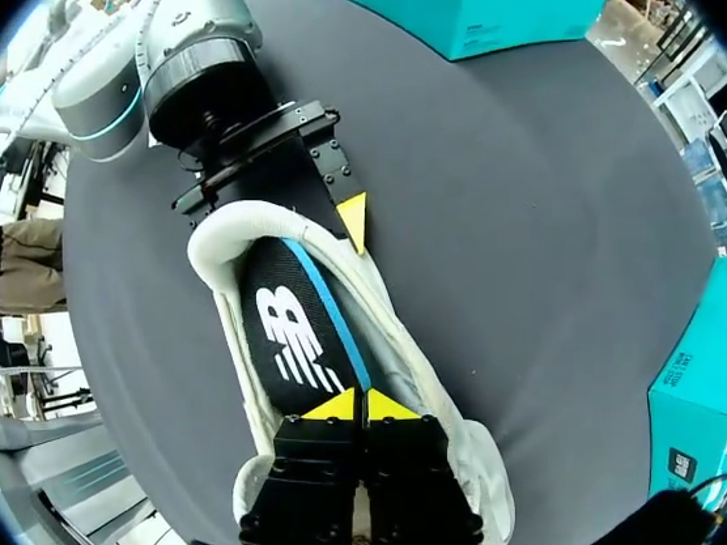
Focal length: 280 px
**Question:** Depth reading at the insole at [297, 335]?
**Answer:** It's 5.0 inches away.

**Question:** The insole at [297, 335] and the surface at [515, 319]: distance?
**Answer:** Approximately 6.2 inches.

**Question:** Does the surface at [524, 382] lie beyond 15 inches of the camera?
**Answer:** No

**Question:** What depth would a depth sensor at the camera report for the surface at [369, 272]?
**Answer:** Around 7.5 inches.

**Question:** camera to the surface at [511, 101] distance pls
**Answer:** About 8.0 inches from the camera.

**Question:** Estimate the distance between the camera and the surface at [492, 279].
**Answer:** The camera is 7.5 inches from the surface at [492, 279].

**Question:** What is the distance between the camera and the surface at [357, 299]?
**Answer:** Maybe 4.9 inches.

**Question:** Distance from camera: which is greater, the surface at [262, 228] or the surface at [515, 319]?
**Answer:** Looks like the surface at [515, 319].

